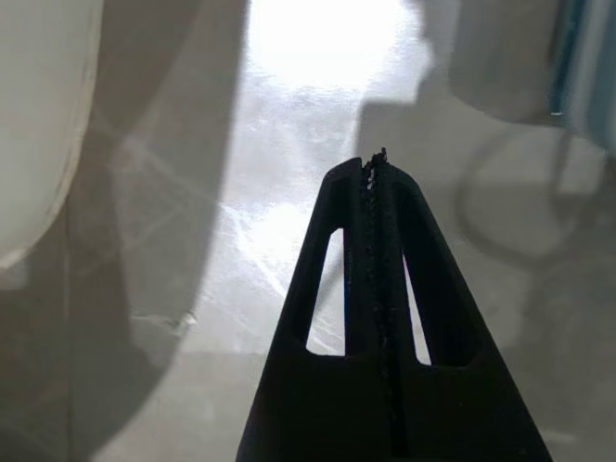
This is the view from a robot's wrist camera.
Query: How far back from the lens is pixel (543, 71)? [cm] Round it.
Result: 33 centimeters
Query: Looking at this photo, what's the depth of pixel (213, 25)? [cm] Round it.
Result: 34 centimeters
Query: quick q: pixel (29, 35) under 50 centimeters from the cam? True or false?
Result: true
